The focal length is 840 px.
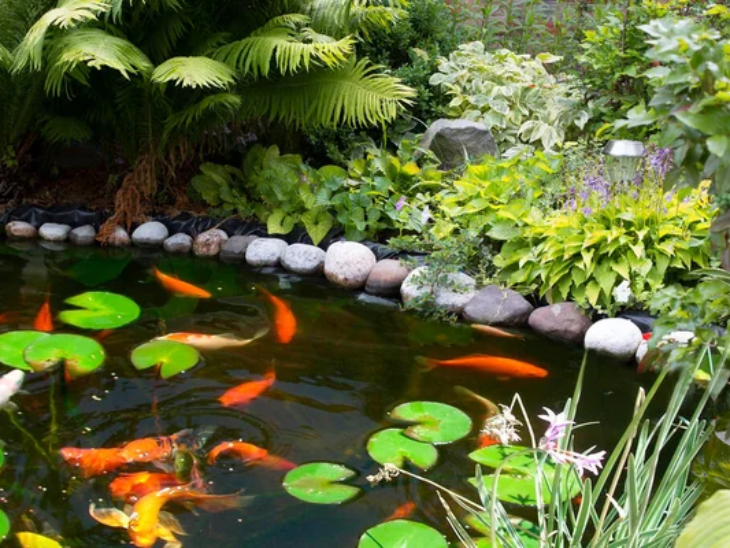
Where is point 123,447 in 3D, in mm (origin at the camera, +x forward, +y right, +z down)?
(2790, -808, 581)

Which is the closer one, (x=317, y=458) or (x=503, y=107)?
(x=317, y=458)

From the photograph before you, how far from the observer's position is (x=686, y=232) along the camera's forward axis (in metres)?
3.96

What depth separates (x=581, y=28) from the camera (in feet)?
22.7

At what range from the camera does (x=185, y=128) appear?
5083mm

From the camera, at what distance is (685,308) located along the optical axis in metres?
1.68

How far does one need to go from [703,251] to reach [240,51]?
279 centimetres

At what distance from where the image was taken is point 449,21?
673 cm

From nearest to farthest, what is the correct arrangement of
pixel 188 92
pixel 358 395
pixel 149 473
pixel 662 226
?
pixel 149 473, pixel 358 395, pixel 662 226, pixel 188 92

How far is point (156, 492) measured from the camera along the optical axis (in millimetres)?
2532

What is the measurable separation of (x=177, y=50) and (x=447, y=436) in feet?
11.3

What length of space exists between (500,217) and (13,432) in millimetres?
2551

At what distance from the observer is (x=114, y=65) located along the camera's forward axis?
14.0 feet

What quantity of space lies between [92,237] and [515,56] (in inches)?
135

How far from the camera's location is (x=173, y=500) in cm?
250

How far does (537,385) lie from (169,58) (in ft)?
10.4

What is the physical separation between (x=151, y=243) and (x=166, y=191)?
468mm

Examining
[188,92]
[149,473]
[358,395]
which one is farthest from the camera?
[188,92]

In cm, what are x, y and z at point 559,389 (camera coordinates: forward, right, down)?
(343, 79, 47)

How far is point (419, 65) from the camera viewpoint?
19.9 feet

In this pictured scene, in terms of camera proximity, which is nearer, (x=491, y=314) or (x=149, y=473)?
(x=149, y=473)

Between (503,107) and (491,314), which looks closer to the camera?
(491,314)

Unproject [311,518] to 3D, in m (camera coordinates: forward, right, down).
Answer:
(2.46, -0.16, 0.72)
